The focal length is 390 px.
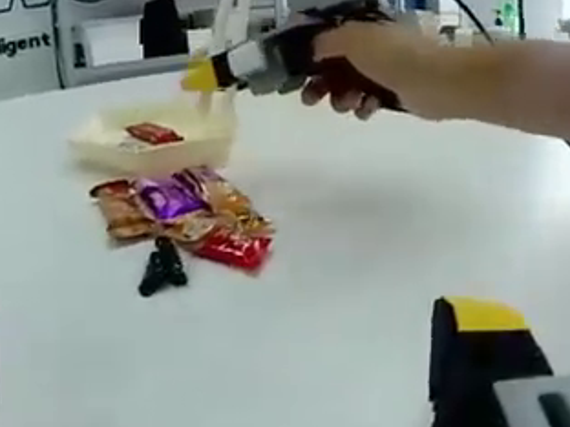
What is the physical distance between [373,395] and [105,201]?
0.242 m

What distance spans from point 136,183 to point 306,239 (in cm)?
15.4

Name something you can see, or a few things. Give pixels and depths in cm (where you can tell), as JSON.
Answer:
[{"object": "red snack packet", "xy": [152, 135]}, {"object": "cream tray", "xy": [112, 137]}, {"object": "white table", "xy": [223, 391], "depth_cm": 15.7}]

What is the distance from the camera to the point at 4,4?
5.562ft

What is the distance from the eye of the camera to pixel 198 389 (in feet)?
0.515

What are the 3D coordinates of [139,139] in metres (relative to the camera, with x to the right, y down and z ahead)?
(-0.179, -0.089, 0.446)

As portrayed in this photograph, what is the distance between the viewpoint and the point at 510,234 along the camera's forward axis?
0.259 metres

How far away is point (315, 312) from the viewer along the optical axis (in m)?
0.205

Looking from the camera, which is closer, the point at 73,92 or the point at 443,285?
the point at 443,285

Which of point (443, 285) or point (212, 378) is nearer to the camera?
point (212, 378)

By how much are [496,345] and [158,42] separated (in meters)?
2.607

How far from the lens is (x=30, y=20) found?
186.3cm

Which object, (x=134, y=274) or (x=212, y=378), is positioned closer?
(x=212, y=378)

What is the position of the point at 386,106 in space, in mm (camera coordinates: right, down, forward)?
(81, -79, 285)

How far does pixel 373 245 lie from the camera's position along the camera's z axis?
26.2cm

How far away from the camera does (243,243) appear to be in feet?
0.810

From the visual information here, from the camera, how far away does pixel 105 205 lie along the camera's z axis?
0.282m

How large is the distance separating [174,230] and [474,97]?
0.220 m
